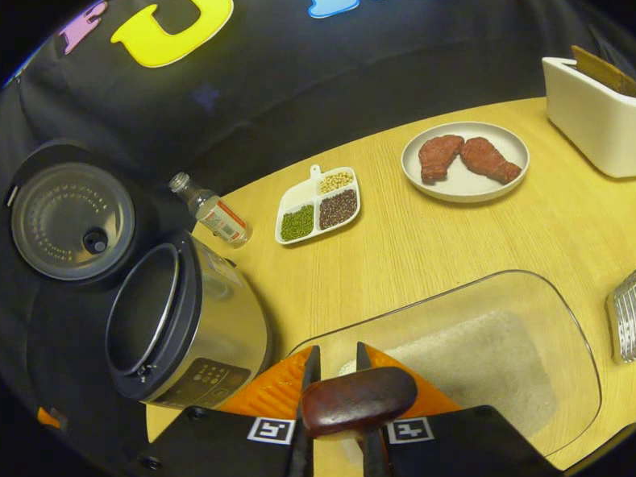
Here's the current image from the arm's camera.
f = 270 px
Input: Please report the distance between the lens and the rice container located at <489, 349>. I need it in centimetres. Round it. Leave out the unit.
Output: 18
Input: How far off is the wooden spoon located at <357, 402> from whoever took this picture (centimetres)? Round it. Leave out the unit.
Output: 7
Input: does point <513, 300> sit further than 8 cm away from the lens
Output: Yes.
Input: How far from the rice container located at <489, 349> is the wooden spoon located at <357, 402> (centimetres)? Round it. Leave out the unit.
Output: 19
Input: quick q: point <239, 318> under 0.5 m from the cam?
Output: Yes.
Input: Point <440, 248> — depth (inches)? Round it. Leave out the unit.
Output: 11
